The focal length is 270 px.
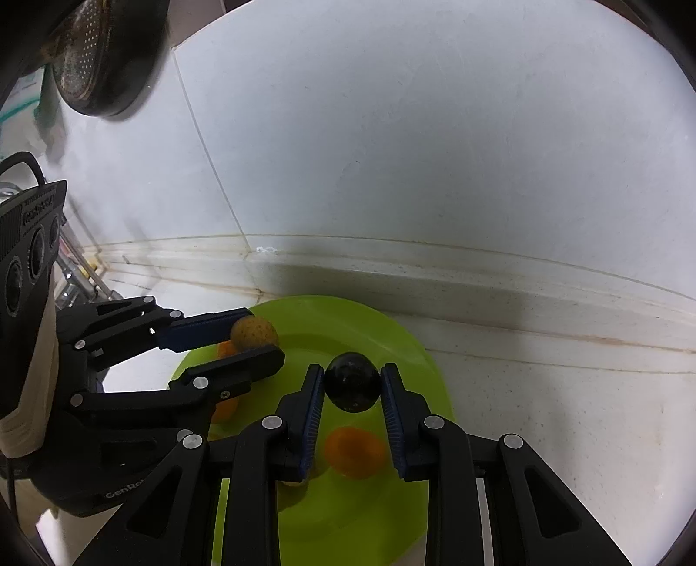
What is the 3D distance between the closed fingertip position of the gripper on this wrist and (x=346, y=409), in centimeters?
2.0

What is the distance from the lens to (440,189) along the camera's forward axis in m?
0.143

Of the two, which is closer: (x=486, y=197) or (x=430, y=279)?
(x=486, y=197)

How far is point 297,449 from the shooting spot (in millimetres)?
69

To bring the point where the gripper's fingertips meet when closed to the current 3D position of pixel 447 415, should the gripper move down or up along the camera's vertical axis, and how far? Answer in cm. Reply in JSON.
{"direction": "down", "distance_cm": 3.1}

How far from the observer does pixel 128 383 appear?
209mm

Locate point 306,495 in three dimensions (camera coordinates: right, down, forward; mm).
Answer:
(-28, 120, 131)

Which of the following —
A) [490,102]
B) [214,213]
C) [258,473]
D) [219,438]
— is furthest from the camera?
[214,213]

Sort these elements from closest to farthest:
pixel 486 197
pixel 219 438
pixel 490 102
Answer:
pixel 490 102, pixel 486 197, pixel 219 438

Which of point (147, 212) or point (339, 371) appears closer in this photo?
point (339, 371)

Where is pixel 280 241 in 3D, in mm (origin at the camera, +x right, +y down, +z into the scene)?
(-60, -49, 219)

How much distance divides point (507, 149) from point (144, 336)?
0.222m

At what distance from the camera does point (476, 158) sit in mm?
120

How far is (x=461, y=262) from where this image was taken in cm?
17.5

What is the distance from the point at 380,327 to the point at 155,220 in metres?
0.290

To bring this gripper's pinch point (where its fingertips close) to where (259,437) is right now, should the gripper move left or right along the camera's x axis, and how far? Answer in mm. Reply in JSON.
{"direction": "left", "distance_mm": 28}

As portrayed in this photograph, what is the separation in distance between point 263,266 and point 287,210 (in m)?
0.062

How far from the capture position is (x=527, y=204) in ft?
0.417

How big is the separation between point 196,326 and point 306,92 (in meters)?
0.146

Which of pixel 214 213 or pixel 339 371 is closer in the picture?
pixel 339 371

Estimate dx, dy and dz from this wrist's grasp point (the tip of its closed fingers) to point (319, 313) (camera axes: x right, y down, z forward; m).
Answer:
(-0.027, -0.026, 0.079)

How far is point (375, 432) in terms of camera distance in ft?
0.500

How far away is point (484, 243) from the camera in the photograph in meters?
0.160

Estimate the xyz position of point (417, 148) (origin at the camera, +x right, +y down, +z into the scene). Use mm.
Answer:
(36, -83, 128)

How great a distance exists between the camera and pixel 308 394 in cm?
9.4

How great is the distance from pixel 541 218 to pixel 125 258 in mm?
546

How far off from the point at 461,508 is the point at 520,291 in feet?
0.526
